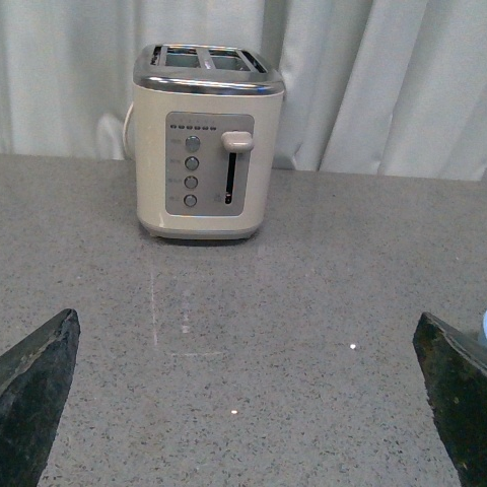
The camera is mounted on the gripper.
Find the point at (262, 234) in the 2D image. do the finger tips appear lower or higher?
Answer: lower
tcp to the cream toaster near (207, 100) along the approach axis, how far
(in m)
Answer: 0.326 m
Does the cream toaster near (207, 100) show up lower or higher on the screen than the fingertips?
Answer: higher
